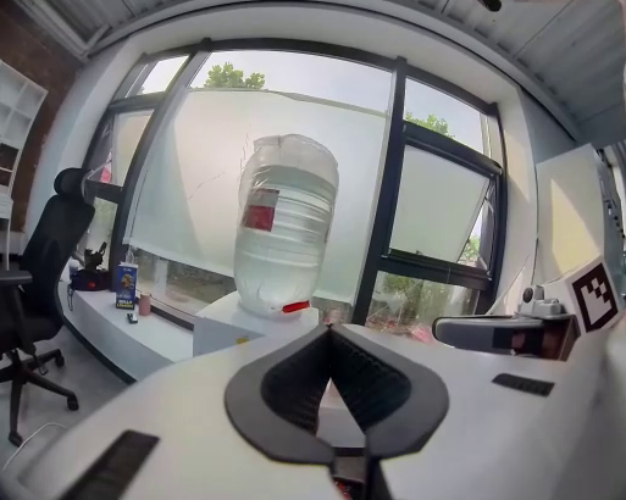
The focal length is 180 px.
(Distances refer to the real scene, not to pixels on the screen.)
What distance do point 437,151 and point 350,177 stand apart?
636 millimetres

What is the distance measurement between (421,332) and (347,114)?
5.165 ft

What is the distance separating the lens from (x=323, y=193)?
45.7 centimetres

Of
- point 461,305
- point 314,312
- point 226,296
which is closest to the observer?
point 226,296

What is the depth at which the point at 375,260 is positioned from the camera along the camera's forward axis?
905mm

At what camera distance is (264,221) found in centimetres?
41.3

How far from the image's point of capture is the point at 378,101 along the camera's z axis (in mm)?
978

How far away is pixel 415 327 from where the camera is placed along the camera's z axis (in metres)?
1.127

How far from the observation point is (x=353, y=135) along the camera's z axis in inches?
38.87

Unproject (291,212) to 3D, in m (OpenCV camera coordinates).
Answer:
(-0.051, -0.085, 0.417)

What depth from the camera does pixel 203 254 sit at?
3.408 ft

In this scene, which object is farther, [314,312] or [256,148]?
[314,312]

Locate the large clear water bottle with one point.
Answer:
(284, 221)

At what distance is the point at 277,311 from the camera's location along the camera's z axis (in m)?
0.447

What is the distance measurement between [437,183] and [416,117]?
1.671 feet

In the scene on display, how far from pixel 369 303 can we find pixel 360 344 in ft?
2.949

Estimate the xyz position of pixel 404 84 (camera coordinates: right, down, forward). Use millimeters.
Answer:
(611, -1138, 893)

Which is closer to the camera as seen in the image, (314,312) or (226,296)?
(226,296)
